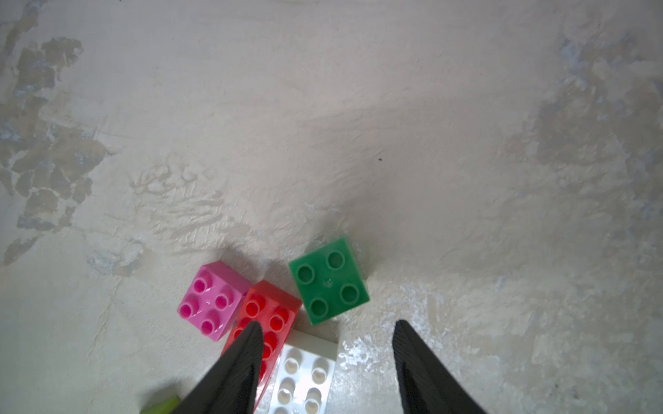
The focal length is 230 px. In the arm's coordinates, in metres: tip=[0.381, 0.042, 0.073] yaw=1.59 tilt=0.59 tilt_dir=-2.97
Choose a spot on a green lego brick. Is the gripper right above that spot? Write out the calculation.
Green lego brick: pixel (325, 272)
Going straight down, the gripper lands at: (333, 319)
Gap right in the image ≈ -0.004 m
Gap up in the image ≈ 0.021 m
Image right, in the arm's axes = (cos(yaw), sin(yaw)) = (cos(1.59), sin(1.59)) = (-0.019, 1.000)
Image up, in the arm's axes = (-sin(yaw), cos(yaw)) = (-1.000, -0.019)
Move = gap right · image right + gap up · image up = -0.004 · (-0.019, 1.000) + 0.021 · (-1.000, -0.019) = (-0.021, -0.004) m
Target = tip + move = (0.381, 0.042) + (-0.021, -0.004) = (0.360, 0.038) m
Distance to move = √((-0.021)² + (-0.004)²) = 0.021 m
Lined up (within 0.02 m)? 0.021 ≥ 0.02, so no
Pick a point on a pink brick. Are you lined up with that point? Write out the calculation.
Pink brick: pixel (217, 291)
Going straight down, the gripper lands at: (333, 319)
Gap right in the image ≈ -0.073 m
Gap up in the image ≈ 0.006 m
Image right, in the arm's axes = (cos(yaw), sin(yaw)) = (cos(1.59), sin(1.59)) = (-0.019, 1.000)
Image up, in the arm's axes = (-sin(yaw), cos(yaw)) = (-1.000, -0.019)
Move = gap right · image right + gap up · image up = -0.073 · (-0.019, 1.000) + 0.006 · (-1.000, -0.019) = (-0.005, -0.073) m
Target = tip + move = (0.381, 0.042) + (-0.005, -0.073) = (0.376, -0.031) m
Distance to move = √((-0.005)² + (-0.073)²) = 0.073 m
Lined up (within 0.02 m)? 0.073 ≥ 0.02, so no
